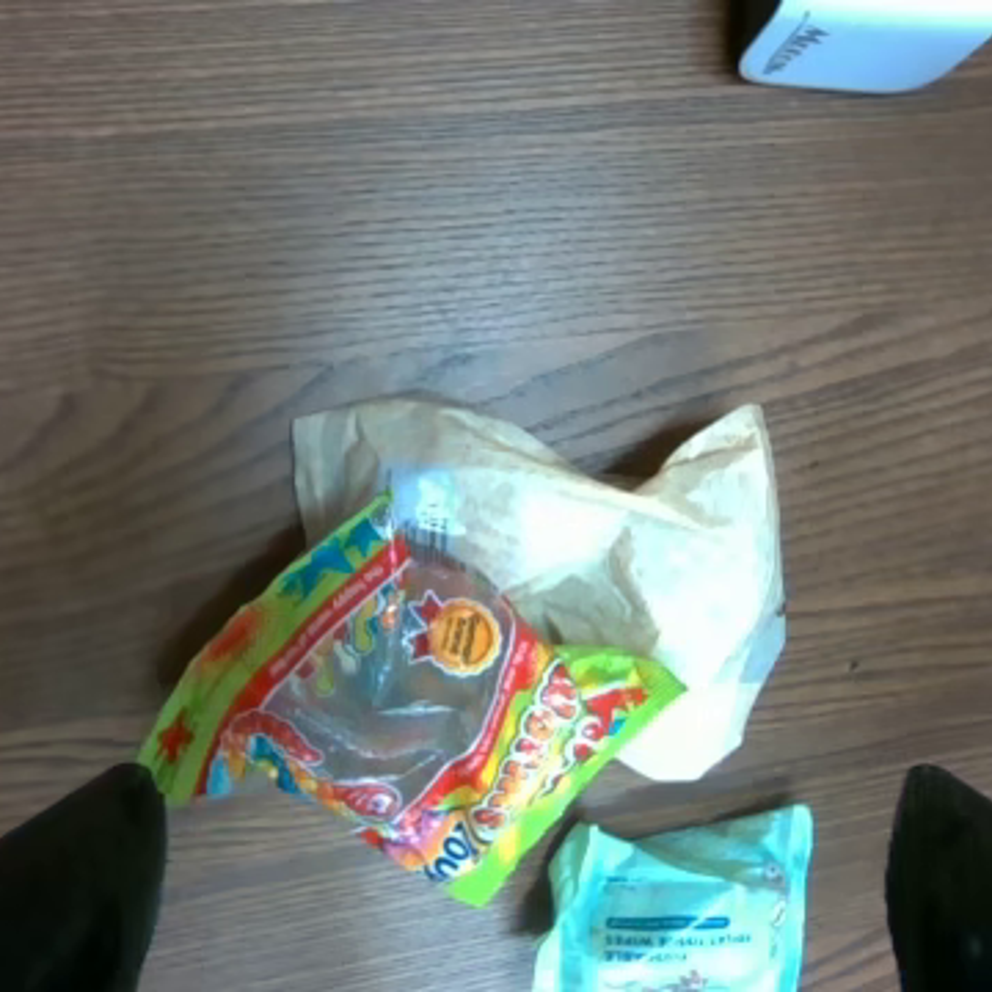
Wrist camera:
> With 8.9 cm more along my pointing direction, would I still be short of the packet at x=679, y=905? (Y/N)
Y
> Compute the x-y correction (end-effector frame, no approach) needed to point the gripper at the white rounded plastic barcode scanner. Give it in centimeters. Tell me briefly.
Roughly 13 cm right and 8 cm up.
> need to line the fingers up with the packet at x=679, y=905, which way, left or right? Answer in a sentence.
For the packet at x=679, y=905, it's right.
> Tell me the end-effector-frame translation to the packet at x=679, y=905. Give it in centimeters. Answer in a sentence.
Go 7 cm right, 23 cm down and 18 cm forward.
